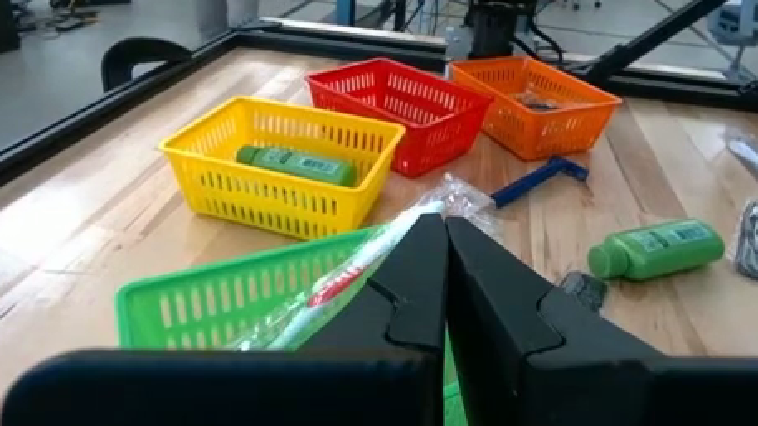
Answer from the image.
**Question:** Vertically in the frame, which direction is the green bottle seen at (x=646, y=252) from the orange basket seen at (x=539, y=135): down or up?
a) down b) up
**Answer:** a) down

**Question:** Is the width of the green bottle seen at (x=646, y=252) too great for fingers that open to 2 cm?
a) No b) Yes
**Answer:** b) Yes

**Question:** Move the orange basket seen at (x=539, y=135), not the camera: which way, horizontally, gets it centred in the image?
a) right b) left
**Answer:** b) left

**Question:** Should the green bottle seen at (x=646, y=252) be slid right or left to be centred horizontally, assuming the camera doesn't move?
a) right b) left
**Answer:** b) left

